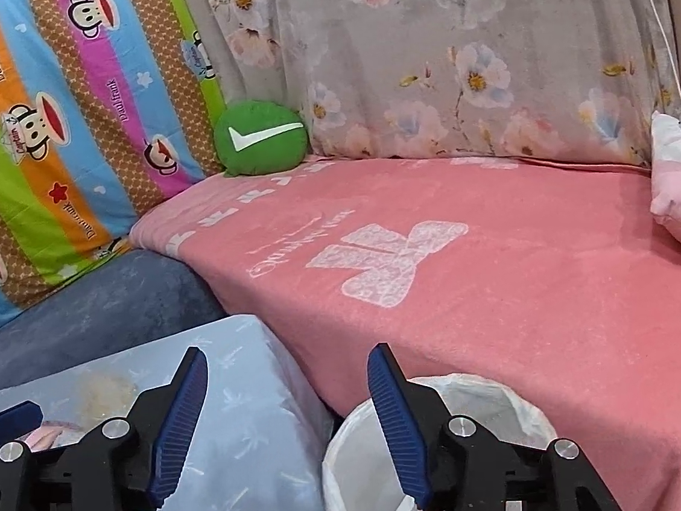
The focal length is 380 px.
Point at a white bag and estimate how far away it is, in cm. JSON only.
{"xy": [360, 482], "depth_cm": 40.8}
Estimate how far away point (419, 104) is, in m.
0.94
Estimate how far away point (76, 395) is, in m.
0.57
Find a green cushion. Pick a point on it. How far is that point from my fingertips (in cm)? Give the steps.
Where the fingertips would meet: pixel (290, 369), depth ≈ 12.9 cm
Green cushion: pixel (259, 139), depth ≈ 132.2 cm
Forward = object depth − fingertip depth = 132.2 − 12.9 = 119.3 cm
Right of the fingertips ≈ -10.3 cm
Down from the fingertips ≈ -50.4 cm
Total distance = √(forward² + right² + down²) = √(119.3² + (-10.3)² + (-50.4)²) = 129.9 cm
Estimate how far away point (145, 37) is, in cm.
105.7
